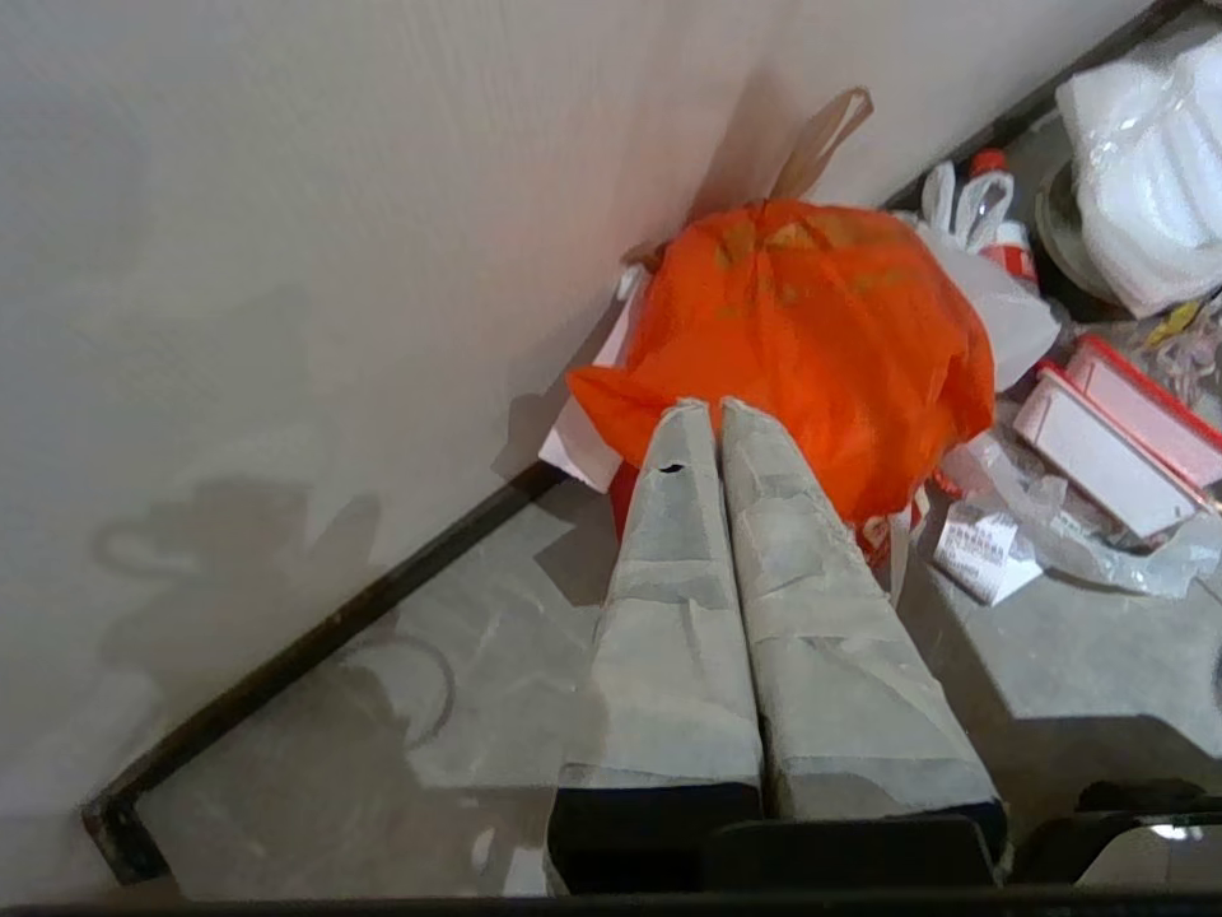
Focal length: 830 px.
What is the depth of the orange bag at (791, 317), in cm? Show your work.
Physical size ≈ 19.7 cm
Endpoints: (690, 225), (941, 455)
Size in pixels = √((941 − 690)² + (455 − 225)²) = 340 px
Depth = focal length × physical size ÷ size in pixels = 830 × 19.7 ÷ 340 = 48.1 cm
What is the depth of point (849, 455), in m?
0.426
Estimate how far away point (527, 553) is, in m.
0.725
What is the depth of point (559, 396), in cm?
62.5
